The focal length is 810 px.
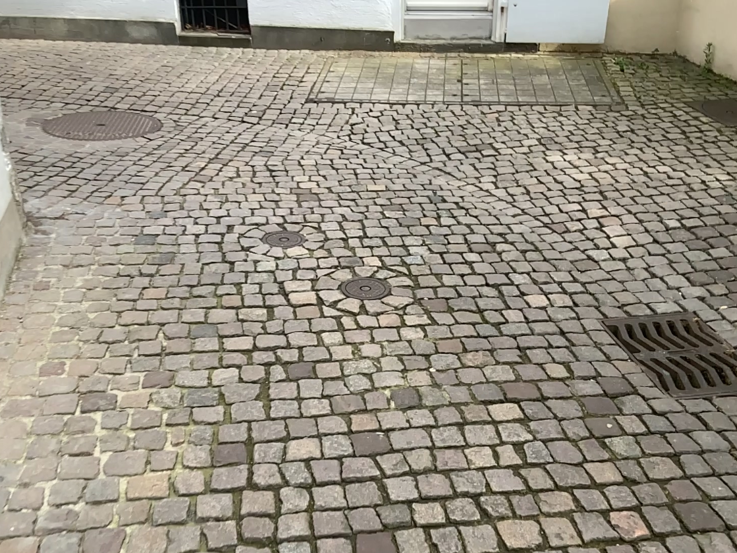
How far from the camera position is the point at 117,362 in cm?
265

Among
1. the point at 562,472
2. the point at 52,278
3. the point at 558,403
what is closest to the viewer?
the point at 562,472

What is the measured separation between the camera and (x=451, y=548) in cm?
193

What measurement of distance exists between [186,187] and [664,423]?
8.80 ft

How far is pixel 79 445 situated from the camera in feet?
7.35

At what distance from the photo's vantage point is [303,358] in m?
2.72

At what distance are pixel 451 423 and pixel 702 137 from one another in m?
3.38

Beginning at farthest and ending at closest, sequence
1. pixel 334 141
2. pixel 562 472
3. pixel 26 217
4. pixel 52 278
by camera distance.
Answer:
pixel 334 141 > pixel 26 217 > pixel 52 278 > pixel 562 472

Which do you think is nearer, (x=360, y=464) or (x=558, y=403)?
(x=360, y=464)

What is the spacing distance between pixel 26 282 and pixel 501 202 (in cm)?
223

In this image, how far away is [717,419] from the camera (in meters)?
2.47

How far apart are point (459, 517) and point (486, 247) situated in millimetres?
1738

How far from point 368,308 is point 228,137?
2341mm

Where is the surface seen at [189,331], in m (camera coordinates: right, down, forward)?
(-0.63, 0.19, 2.86)

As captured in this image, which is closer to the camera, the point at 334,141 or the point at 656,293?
the point at 656,293

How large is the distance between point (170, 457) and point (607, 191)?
9.30 ft

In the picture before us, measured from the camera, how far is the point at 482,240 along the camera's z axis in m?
3.65

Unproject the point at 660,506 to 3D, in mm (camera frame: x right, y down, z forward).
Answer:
(758, 596, 2090)

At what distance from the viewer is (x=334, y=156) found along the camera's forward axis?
468 cm

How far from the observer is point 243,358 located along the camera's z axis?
8.88 feet

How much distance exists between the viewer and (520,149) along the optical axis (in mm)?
4828

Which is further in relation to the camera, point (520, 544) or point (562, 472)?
point (562, 472)

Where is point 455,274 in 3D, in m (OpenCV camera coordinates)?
(0.36, -0.01, 3.34)
